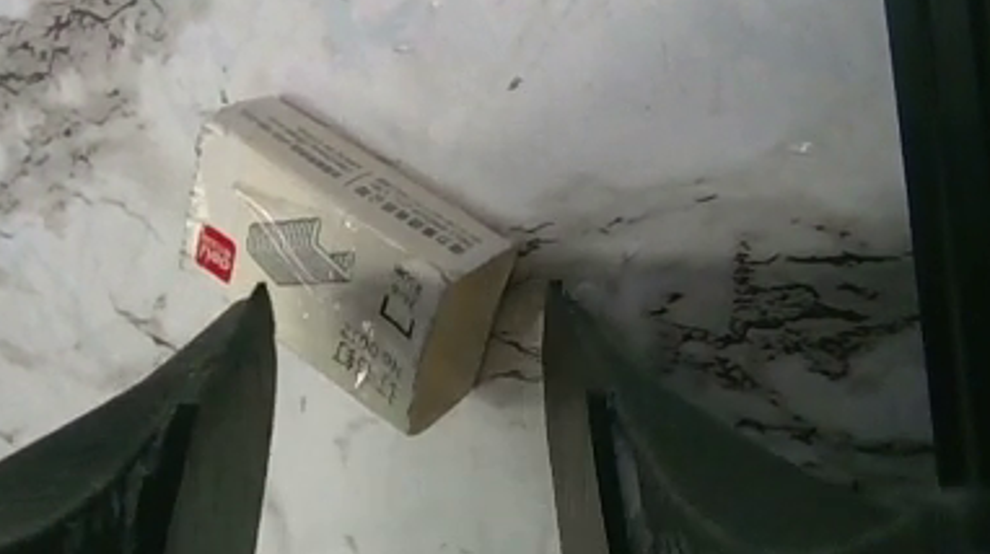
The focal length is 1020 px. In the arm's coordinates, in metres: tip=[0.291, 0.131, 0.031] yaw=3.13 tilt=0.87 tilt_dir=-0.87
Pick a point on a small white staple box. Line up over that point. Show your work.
Small white staple box: pixel (382, 275)
Where the gripper would land: (410, 325)
Offset right in the image ≈ -0.005 m
Offset up in the image ≈ 0.007 m
Image right, in the arm's axes = (cos(yaw), sin(yaw)) = (cos(3.13), sin(3.13)) = (-1.000, 0.012)
Image up, in the arm's axes = (-sin(yaw), cos(yaw)) = (-0.012, -1.000)
Move = offset right × image right + offset up × image up = -0.005 × (-1.000, 0.012) + 0.007 × (-0.012, -1.000) = (0.005, -0.007) m
New position = tip + move = (0.291, 0.131) + (0.005, -0.007) = (0.296, 0.124) m
Distance to move = √(0.005² + (-0.007)²) = 0.009 m
Already lined up (within 0.02 m)? 0.009 < 0.02, so yes
